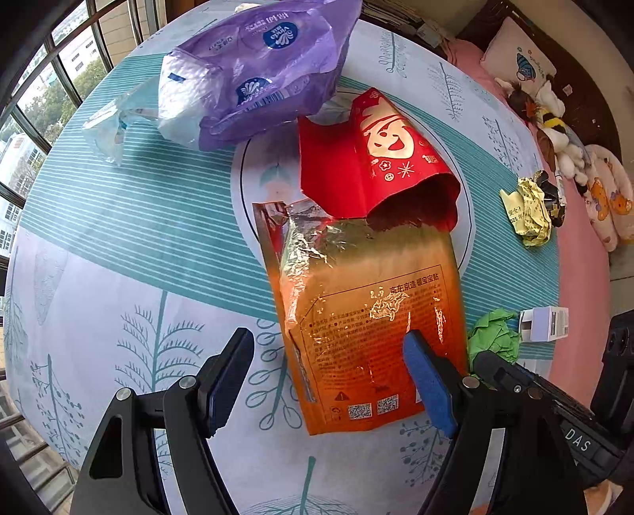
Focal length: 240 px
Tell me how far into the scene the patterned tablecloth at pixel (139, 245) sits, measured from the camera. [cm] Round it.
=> 13 cm
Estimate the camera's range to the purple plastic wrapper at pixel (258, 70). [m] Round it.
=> 0.12 m
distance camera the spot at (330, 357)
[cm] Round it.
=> 12 cm
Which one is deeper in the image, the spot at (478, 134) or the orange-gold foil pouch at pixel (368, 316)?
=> the spot at (478, 134)
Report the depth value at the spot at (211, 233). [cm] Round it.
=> 14 cm
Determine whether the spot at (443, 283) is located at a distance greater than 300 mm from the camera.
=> no
